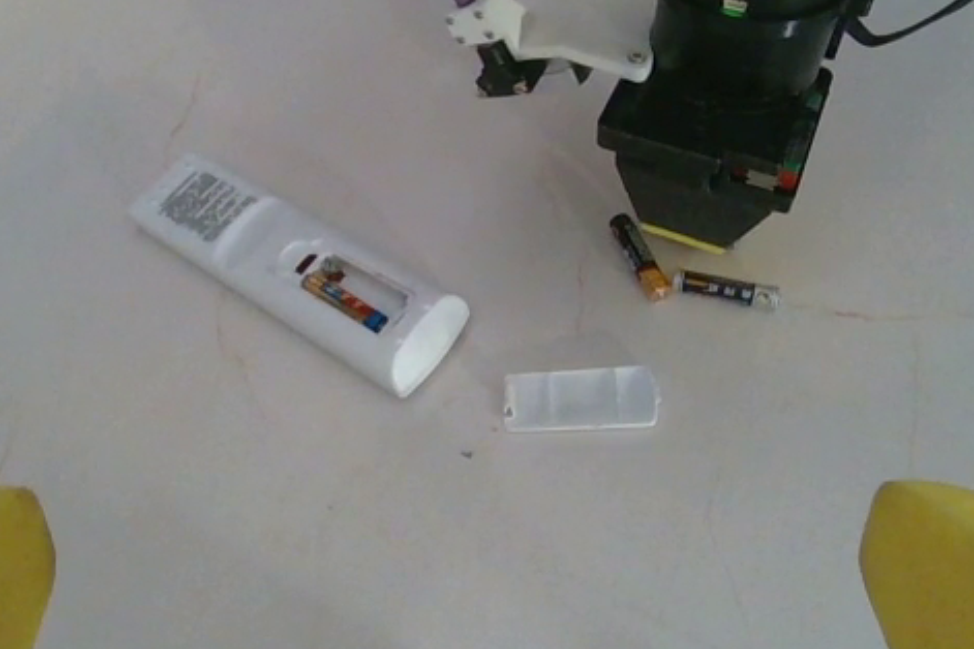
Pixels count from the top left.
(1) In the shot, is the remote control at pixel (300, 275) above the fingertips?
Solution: Yes.
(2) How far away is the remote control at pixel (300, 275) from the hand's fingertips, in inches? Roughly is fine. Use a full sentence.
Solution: The distance from the fingertips to the remote control at pixel (300, 275) is 11 in.
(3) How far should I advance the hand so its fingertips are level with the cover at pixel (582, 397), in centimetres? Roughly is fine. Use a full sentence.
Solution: For the fingertips to be even with the cover at pixel (582, 397), the arm must advance 19 cm.
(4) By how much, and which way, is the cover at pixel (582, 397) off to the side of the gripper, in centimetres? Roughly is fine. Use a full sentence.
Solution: The left-right offset of the cover at pixel (582, 397) with respect to the end effector is 5 cm to the right.
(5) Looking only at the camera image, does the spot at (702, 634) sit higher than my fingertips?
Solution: No.
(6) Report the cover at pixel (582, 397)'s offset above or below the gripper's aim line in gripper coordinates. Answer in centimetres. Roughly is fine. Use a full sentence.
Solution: For the arm to point straight at the cover at pixel (582, 397), its up/down shift in the gripper frame is 13 cm down.
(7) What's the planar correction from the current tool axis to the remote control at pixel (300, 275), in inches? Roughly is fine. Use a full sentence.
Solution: In gripper coordinates, pointing the fingers straight at the remote control at pixel (300, 275) calls for a shift of 3 in to the left and 4 in down.
